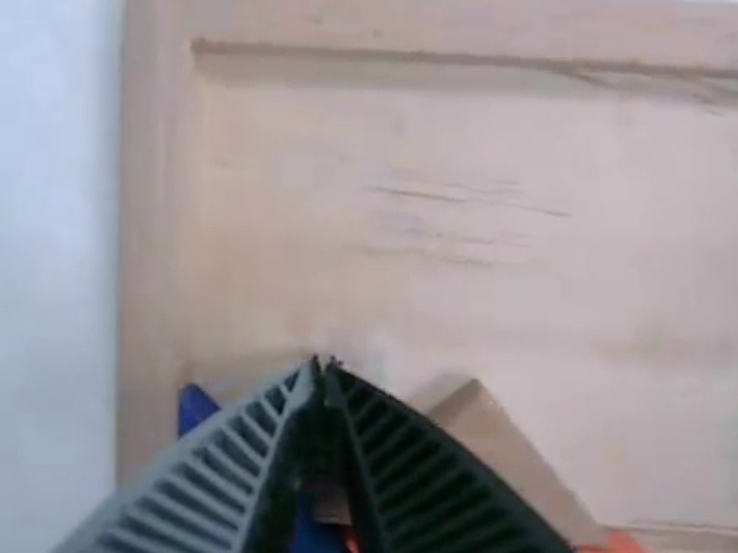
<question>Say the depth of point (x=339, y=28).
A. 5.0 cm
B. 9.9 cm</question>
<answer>B</answer>
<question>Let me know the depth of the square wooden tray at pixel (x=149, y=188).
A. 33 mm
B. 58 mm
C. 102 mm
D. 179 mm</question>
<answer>C</answer>
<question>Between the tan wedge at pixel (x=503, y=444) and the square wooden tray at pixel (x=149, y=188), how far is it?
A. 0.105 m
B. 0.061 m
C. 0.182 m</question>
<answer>B</answer>
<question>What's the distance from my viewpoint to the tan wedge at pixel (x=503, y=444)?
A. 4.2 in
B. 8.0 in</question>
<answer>A</answer>
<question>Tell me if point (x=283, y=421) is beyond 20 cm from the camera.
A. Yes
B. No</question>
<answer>B</answer>
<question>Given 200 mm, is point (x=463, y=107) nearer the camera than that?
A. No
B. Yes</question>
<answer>B</answer>
